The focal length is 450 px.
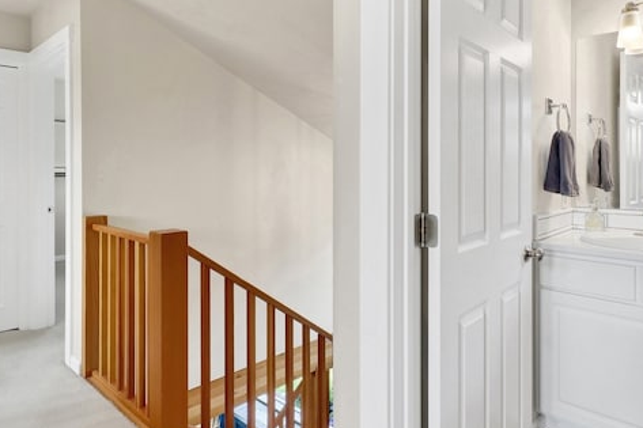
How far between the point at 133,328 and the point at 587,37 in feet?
8.89

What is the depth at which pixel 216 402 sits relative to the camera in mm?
3116

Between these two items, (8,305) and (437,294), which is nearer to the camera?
(437,294)

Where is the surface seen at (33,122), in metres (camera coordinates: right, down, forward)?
(-2.06, -0.66, 3.26)

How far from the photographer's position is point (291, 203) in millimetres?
3992

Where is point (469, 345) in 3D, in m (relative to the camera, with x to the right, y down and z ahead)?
(0.41, 0.36, 1.26)

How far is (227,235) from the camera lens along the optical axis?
136 inches

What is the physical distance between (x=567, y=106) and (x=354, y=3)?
5.27ft

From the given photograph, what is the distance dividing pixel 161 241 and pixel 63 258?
4.02 meters

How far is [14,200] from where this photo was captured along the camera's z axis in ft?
10.8

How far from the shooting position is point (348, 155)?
1.14 meters

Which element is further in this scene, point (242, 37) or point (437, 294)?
point (242, 37)

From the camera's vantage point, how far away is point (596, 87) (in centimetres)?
225

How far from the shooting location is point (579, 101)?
228cm

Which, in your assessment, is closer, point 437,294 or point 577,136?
point 437,294

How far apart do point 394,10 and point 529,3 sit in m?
0.87

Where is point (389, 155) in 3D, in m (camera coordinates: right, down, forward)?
(0.16, -0.14, 1.05)

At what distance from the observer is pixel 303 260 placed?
13.6ft

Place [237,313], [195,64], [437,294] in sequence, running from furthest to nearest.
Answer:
[237,313] → [195,64] → [437,294]

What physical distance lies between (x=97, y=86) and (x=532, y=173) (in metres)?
2.28

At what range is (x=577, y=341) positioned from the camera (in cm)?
188

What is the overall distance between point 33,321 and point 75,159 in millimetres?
1532

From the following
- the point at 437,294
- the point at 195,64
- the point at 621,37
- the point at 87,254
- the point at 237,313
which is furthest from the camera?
the point at 237,313
